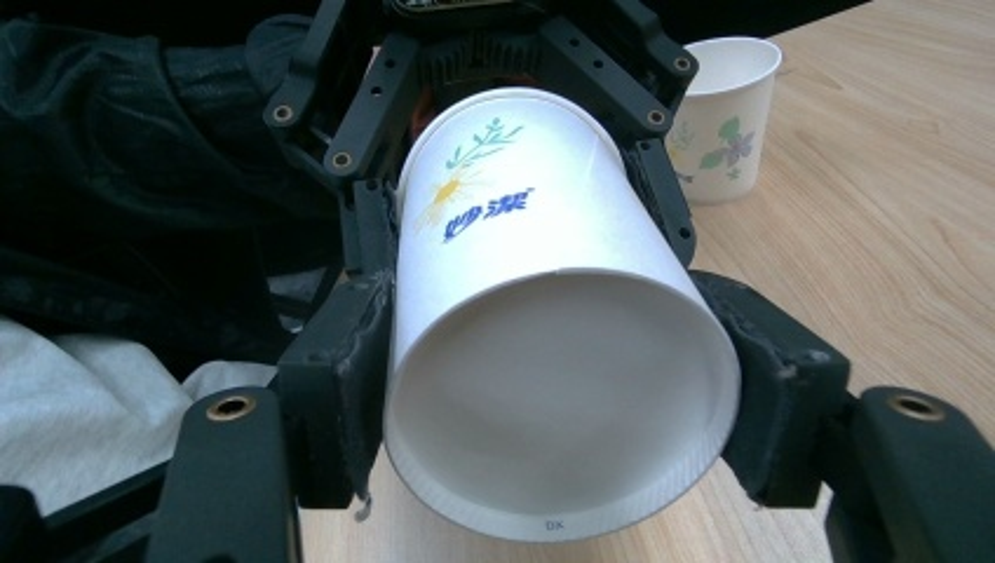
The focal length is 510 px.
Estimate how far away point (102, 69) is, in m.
0.258
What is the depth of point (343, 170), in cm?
12.9
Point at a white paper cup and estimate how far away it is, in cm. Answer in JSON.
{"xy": [564, 385], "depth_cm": 7.5}
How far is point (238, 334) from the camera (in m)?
0.365
